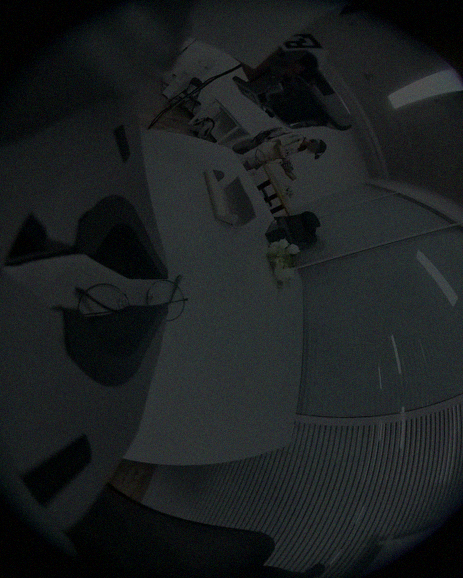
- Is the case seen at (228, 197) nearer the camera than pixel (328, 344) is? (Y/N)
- Y.
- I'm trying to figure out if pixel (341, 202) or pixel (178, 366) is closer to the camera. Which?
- Pixel (178, 366).
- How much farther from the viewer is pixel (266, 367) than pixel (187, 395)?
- 181 mm.
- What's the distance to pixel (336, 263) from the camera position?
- 951 mm.
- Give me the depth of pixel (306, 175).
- 2112 mm.
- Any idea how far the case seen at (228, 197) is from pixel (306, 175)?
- 3095 mm.
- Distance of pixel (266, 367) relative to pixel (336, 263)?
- 1065 mm.
